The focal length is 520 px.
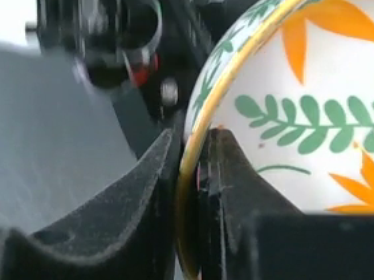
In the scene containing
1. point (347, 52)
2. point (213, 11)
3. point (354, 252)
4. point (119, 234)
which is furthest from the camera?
point (213, 11)

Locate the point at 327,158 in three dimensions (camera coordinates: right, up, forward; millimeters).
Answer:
(50, -6, 184)

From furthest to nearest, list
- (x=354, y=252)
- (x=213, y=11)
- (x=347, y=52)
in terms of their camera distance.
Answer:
(x=213, y=11)
(x=347, y=52)
(x=354, y=252)

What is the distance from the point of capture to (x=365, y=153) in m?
0.18

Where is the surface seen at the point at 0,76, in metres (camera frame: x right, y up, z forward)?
(-0.238, 0.083, 0.680)

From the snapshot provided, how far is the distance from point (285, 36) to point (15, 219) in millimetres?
575

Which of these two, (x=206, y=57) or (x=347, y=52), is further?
(x=206, y=57)

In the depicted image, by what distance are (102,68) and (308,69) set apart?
0.40 meters

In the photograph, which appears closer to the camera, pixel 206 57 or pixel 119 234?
pixel 119 234

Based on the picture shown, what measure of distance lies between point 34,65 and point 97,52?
0.769ft

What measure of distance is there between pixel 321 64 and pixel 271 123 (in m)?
0.03

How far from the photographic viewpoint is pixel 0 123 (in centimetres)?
68.2

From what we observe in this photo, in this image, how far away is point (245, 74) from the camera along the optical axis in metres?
0.16

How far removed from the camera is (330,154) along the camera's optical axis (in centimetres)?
18.4

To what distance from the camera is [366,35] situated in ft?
0.55

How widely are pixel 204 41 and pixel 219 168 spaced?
0.41m

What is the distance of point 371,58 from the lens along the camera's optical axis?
172 millimetres

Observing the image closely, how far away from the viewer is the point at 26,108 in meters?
0.65

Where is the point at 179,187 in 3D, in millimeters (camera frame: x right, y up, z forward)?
(-1, -10, 119)

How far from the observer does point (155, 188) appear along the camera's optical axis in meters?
0.10

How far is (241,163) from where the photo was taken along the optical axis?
0.367 ft

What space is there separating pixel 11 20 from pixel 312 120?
0.30 m
